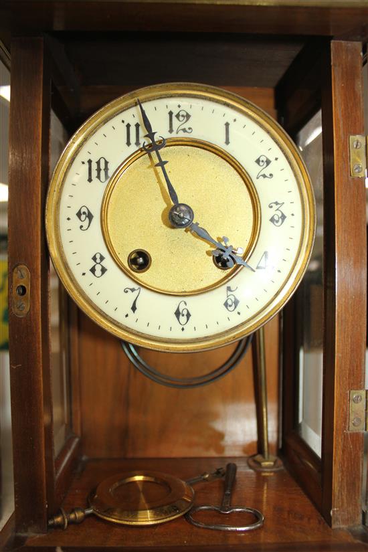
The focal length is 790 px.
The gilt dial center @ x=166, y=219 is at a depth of 0.455 m.
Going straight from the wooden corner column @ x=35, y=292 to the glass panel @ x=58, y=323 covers 0.094 m.
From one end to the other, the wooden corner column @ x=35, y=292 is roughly 0.270 m.
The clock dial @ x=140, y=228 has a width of 0.154 m.
